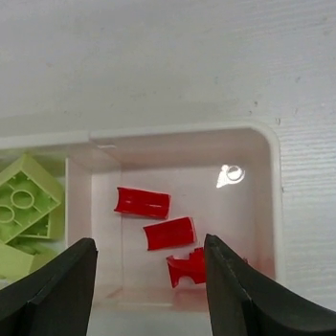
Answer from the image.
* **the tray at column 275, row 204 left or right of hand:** right
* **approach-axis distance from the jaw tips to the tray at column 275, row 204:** 3.1 cm
